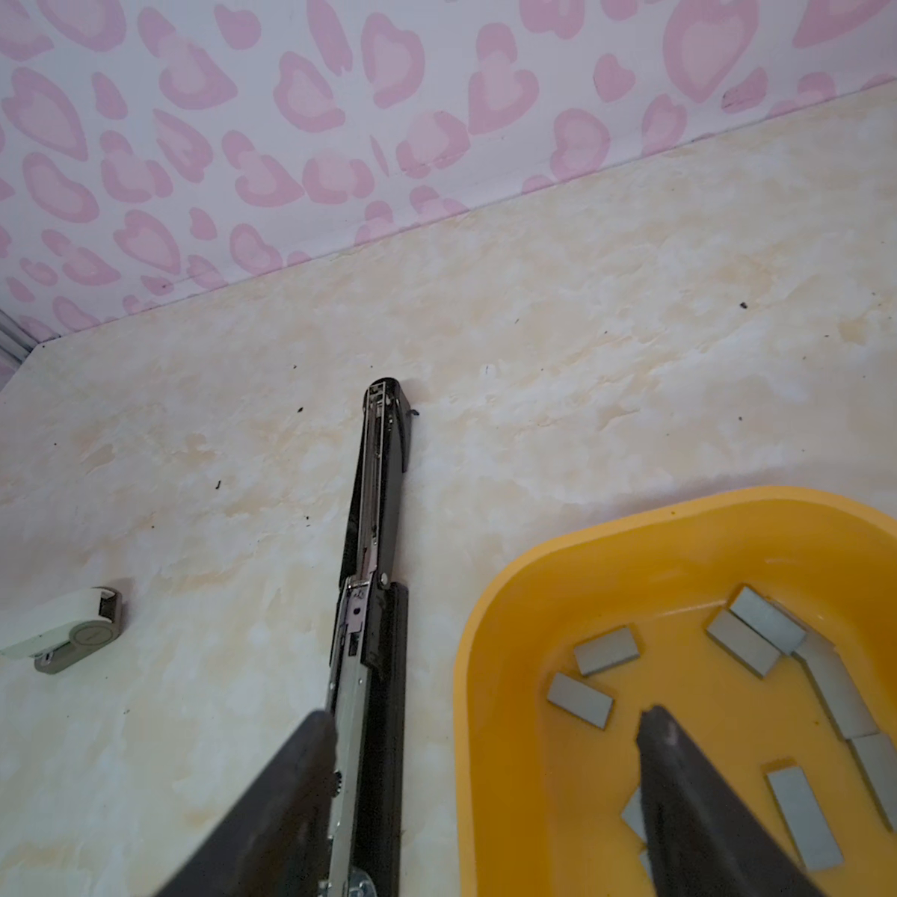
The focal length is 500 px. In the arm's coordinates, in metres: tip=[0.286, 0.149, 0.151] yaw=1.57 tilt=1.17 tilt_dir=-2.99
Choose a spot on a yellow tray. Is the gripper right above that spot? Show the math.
Yellow tray: pixel (482, 621)
Going straight down, the gripper lands at: (596, 810)
Gap right in the image ≈ -0.025 m
Gap up in the image ≈ 0.052 m
Image right, in the arm's axes = (cos(yaw), sin(yaw)) = (cos(1.57), sin(1.57)) = (0.001, 1.000)
Image up, in the arm's axes = (-sin(yaw), cos(yaw)) = (-1.000, 0.001)
Move = gap right × image right + gap up × image up = -0.025 × (0.001, 1.000) + 0.052 × (-1.000, 0.001) = (-0.052, -0.025) m
Target = tip + move = (0.286, 0.149) + (-0.052, -0.025) = (0.234, 0.124) m
Length of the move = √((-0.052)² + (-0.025)²) = 0.058 m
Lined up (within 0.02 m)? 0.058 ≥ 0.02, so no
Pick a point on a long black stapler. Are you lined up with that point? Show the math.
Long black stapler: pixel (370, 504)
Going straight down, the gripper lands at: (596, 810)
Gap right in the image ≈ -0.106 m
Gap up in the image ≈ 0.141 m
Image right, in the arm's axes = (cos(yaw), sin(yaw)) = (cos(1.57), sin(1.57)) = (0.001, 1.000)
Image up, in the arm's axes = (-sin(yaw), cos(yaw)) = (-1.000, 0.001)
Move = gap right × image right + gap up × image up = -0.106 × (0.001, 1.000) + 0.141 × (-1.000, 0.001) = (-0.141, -0.106) m
Target = tip + move = (0.286, 0.149) + (-0.141, -0.106) = (0.145, 0.043) m
Length of the move = √((-0.141)² + (-0.106)²) = 0.176 m
Lined up (within 0.02 m)? 0.176 ≥ 0.02, so no
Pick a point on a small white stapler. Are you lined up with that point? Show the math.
Small white stapler: pixel (59, 628)
Going straight down, the gripper lands at: (596, 810)
Gap right in the image ≈ -0.315 m
Gap up in the image ≈ 0.097 m
Image right, in the arm's axes = (cos(yaw), sin(yaw)) = (cos(1.57), sin(1.57)) = (0.001, 1.000)
Image up, in the arm's axes = (-sin(yaw), cos(yaw)) = (-1.000, 0.001)
Move = gap right × image right + gap up × image up = -0.315 × (0.001, 1.000) + 0.097 × (-1.000, 0.001) = (-0.097, -0.315) m
Target = tip + move = (0.286, 0.149) + (-0.097, -0.315) = (0.189, -0.166) m
Length of the move = √((-0.097)² + (-0.315)²) = 0.330 m
Lined up (within 0.02 m)? 0.330 ≥ 0.02, so no
